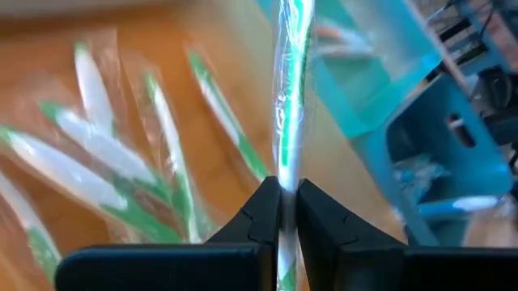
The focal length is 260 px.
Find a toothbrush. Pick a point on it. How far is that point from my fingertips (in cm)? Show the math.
Where the fingertips would meet: at (284, 193), depth ≈ 11.0 cm
Toothbrush: at (87, 187), depth ≈ 13.2 cm
Forward = object depth - fingertip depth = 13.2 - 11.0 = 2.2 cm
Right of the fingertips ≈ -9.8 cm
Down from the fingertips ≈ 0.1 cm
Total distance = sqrt(forward^2 + right^2 + down^2) = sqrt(2.2^2 + (-9.8)^2 + 0.1^2) = 10.0 cm
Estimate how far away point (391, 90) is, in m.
0.352
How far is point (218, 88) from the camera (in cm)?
20.0
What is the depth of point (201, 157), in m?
0.176
